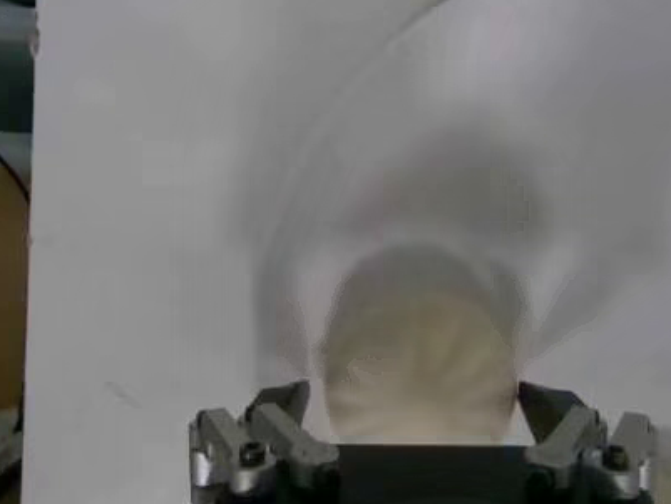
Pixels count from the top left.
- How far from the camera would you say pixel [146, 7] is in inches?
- Pixel [146, 7] sits about 10.0 inches away.
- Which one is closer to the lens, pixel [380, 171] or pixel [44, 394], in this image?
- That would be pixel [380, 171].
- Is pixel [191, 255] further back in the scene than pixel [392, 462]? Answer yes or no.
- yes
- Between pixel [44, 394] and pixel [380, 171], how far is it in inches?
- Close to 7.6 inches.
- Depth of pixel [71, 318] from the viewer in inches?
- It's 10.7 inches away.
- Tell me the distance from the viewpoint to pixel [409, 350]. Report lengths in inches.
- Its depth is about 10.2 inches.
